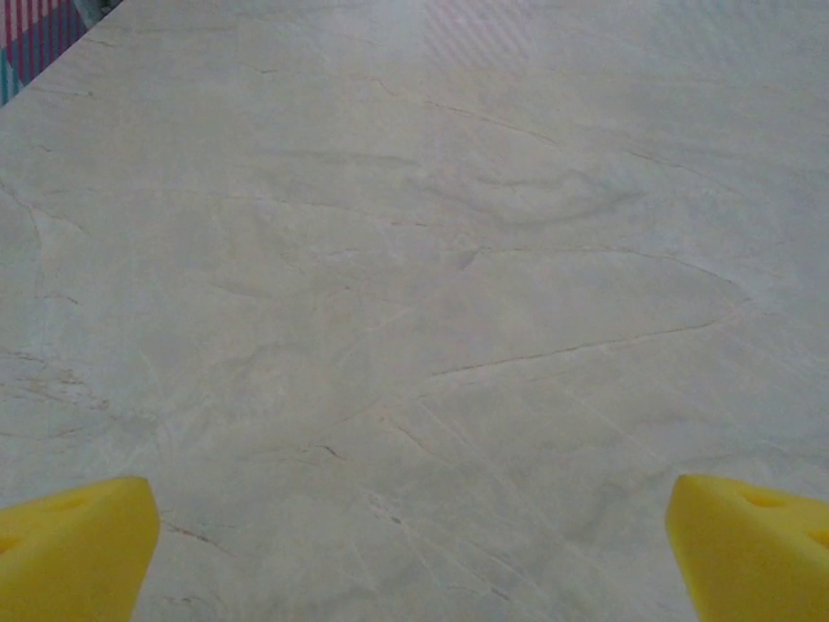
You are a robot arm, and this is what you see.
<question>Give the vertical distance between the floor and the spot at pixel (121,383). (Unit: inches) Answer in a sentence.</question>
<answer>Relative to the floor, the height of the spot at pixel (121,383) is 0.0 inches.</answer>
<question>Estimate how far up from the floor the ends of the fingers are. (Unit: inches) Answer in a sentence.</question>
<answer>The fingertips are 2.0 inches off the floor.</answer>
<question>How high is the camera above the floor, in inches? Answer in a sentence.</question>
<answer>The camera is 5.7 inches above the floor.</answer>
